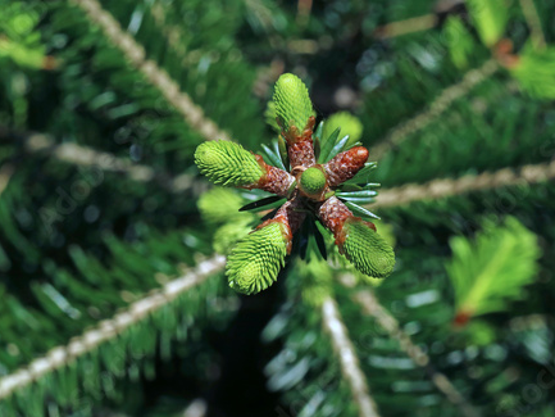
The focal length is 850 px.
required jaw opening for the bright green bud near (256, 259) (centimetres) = 1.1
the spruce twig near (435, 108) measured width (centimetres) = 0.5
